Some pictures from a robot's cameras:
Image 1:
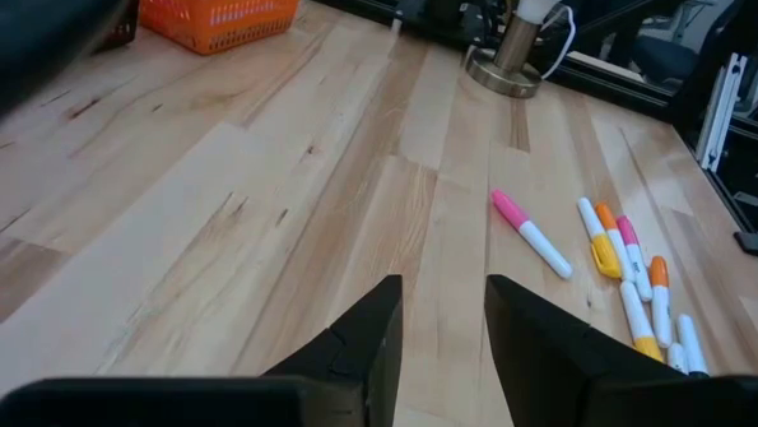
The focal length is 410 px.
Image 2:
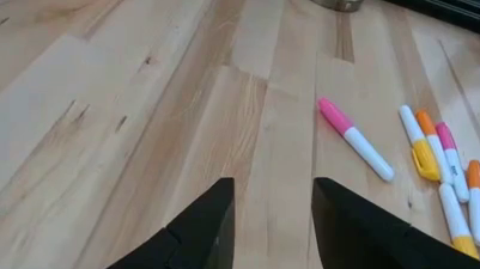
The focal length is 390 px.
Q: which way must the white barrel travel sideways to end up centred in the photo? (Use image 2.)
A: left
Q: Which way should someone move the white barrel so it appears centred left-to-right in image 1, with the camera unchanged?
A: left
